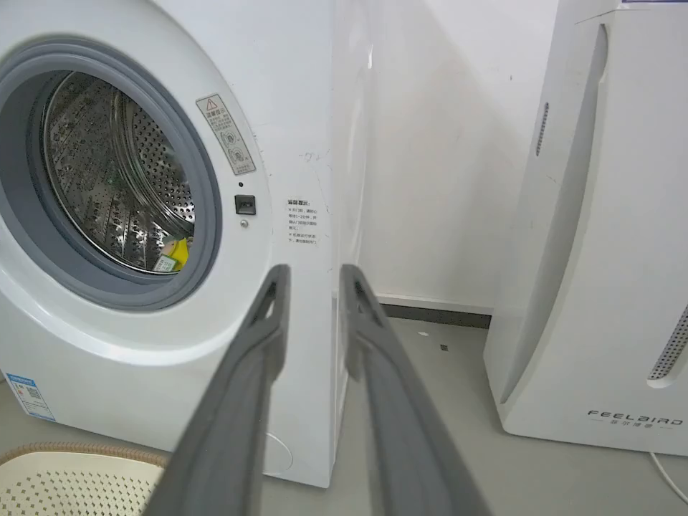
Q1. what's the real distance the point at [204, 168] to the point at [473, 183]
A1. 63.6 cm

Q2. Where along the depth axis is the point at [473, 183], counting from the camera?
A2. 82.1 cm

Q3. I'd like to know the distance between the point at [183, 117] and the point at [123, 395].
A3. 45.6 cm

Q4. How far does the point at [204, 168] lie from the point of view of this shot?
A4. 36.6 cm

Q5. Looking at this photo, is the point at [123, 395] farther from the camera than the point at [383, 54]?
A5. no

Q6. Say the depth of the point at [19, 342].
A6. 52.2 cm

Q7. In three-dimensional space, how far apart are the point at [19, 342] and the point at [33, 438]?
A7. 24.0 cm

